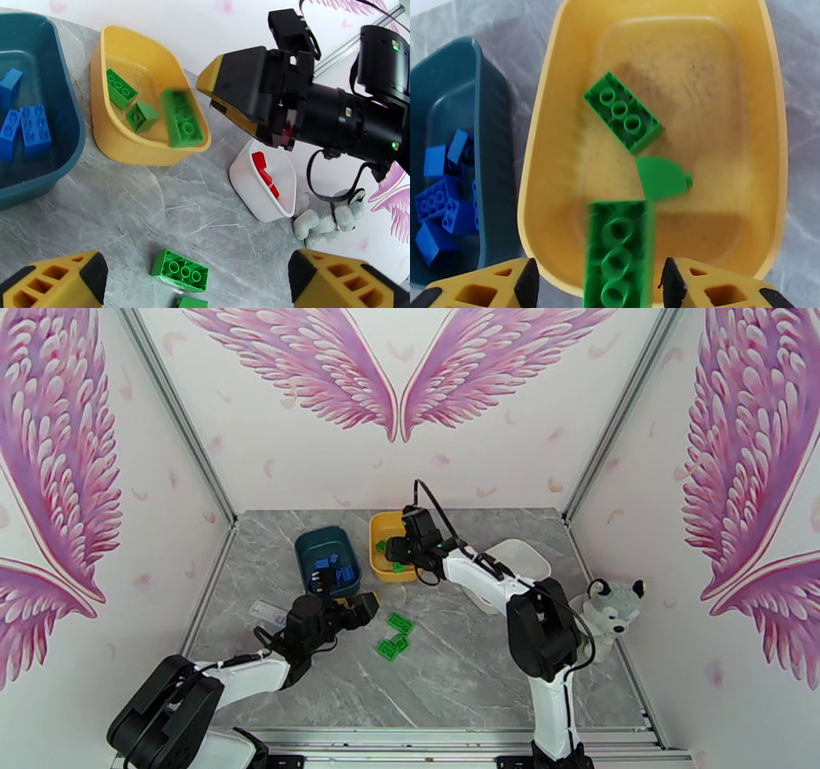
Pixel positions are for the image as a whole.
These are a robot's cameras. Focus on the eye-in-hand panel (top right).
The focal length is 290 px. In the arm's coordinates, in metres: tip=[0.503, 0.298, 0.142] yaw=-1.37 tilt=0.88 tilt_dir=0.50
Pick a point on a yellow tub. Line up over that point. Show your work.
Yellow tub: pixel (543, 145)
Spot straight below the gripper: (618, 265)
Error right in the picture ≈ -0.068 m
Error up in the picture ≈ 0.072 m
Picture right, in the arm's axes = (cos(yaw), sin(yaw)) = (cos(-1.37), sin(-1.37)) = (0.199, -0.980)
Picture up, in the arm's axes = (-sin(yaw), cos(yaw)) = (0.980, 0.199)
Move = error right × picture right + error up × picture up = -0.068 × (0.199, -0.980) + 0.072 × (0.980, 0.199) = (0.057, 0.081) m
Goal = tip + move = (0.503, 0.298) + (0.057, 0.081) = (0.560, 0.379) m
Length of the move = √(0.057² + 0.081²) = 0.099 m
Lined up before moving (within 0.02 m)? 0.099 ≥ 0.02, so no
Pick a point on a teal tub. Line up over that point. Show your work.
Teal tub: pixel (491, 124)
Spot straight below the gripper: (618, 265)
Error right in the picture ≈ -0.128 m
Error up in the picture ≈ 0.098 m
Picture right, in the arm's axes = (cos(yaw), sin(yaw)) = (cos(-1.37), sin(-1.37)) = (0.199, -0.980)
Picture up, in the arm's axes = (-sin(yaw), cos(yaw)) = (0.980, 0.199)
Move = error right × picture right + error up × picture up = -0.128 × (0.199, -0.980) + 0.098 × (0.980, 0.199) = (0.071, 0.145) m
Goal = tip + move = (0.503, 0.298) + (0.071, 0.145) = (0.574, 0.443) m
Length of the move = √(0.071² + 0.145²) = 0.161 m
Lined up before moving (within 0.02 m)? 0.161 ≥ 0.02, so no
